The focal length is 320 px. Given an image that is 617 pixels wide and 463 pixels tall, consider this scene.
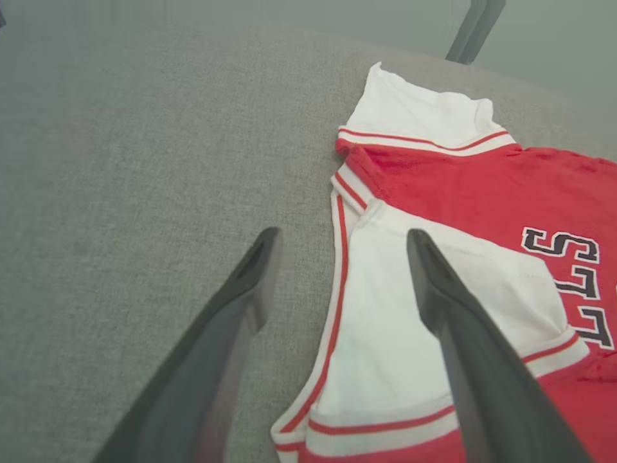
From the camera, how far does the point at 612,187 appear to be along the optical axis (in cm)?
25.7

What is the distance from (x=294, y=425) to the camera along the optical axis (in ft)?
0.476

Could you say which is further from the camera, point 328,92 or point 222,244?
point 328,92

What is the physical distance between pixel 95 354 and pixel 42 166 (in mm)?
127

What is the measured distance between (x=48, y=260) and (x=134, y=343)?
2.64 inches

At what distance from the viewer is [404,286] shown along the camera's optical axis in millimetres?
174

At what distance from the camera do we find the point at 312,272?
184 mm

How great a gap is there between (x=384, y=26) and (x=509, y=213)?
0.574m

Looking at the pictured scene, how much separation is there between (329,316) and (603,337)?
0.179 m

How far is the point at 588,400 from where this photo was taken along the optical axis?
160mm

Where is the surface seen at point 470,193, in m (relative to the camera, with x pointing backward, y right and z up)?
(-0.224, 0.122, 0.029)

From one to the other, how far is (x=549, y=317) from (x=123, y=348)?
22.3cm

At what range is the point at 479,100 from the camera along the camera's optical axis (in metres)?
0.282

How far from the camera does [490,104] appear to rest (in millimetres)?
276

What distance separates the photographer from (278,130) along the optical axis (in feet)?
0.786

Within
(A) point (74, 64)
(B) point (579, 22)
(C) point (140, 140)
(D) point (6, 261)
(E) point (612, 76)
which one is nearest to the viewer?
(D) point (6, 261)

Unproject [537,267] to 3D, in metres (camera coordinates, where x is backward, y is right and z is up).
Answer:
(-0.182, 0.143, -0.023)

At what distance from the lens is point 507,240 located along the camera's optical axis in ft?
0.683

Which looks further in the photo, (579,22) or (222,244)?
(579,22)

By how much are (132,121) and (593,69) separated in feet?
3.075

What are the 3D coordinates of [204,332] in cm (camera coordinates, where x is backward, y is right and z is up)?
(-7.0, -2.2, -2.2)

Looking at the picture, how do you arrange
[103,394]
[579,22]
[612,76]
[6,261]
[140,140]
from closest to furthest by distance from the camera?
[103,394]
[6,261]
[140,140]
[579,22]
[612,76]
